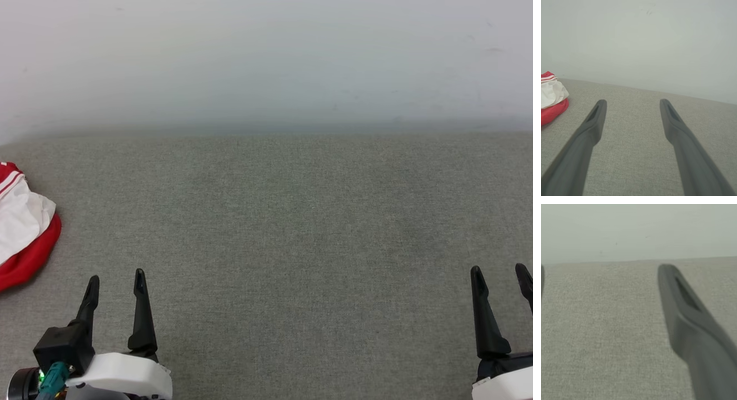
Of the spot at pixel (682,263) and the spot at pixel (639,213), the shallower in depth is the spot at pixel (682,263).
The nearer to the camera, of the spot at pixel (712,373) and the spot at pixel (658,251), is the spot at pixel (712,373).
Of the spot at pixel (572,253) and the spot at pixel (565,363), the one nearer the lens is the spot at pixel (565,363).
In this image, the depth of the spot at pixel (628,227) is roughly 627 millimetres.
